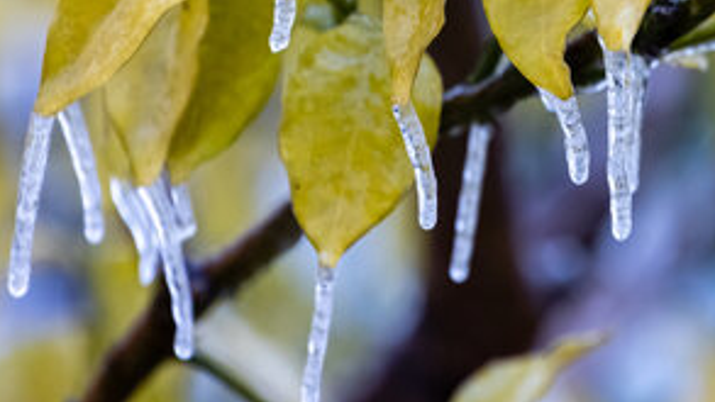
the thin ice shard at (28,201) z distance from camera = 58.0 centimeters
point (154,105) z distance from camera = 59.4 centimeters
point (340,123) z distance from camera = 57.1 centimeters
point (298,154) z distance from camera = 56.8 centimeters
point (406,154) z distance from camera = 57.3 centimeters
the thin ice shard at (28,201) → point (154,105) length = 3.9 centimeters
